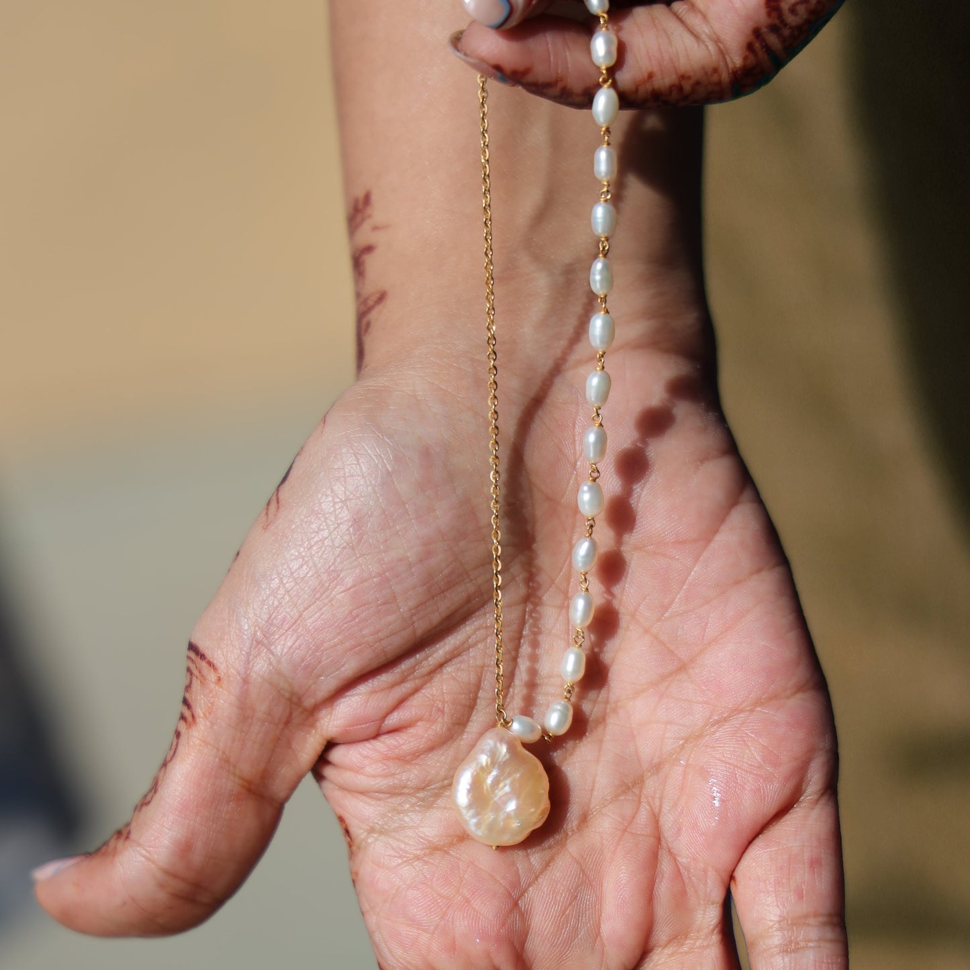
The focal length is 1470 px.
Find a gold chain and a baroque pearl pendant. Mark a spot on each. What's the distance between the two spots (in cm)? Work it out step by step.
Gold chain: at (493, 403), depth ≈ 24.4 cm
Baroque pearl pendant: at (501, 789), depth ≈ 22.8 cm
Difference in the image plane ≈ 6.1 cm
Depth difference = 24.4 − 22.8 = 1.6 cm
Distance = √(difference in the image plane² + depth difference²) = √(6.1² + 1.6²) = 6.3 cm
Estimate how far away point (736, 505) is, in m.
0.248
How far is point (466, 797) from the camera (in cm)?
23.1
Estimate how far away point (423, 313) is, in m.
0.265
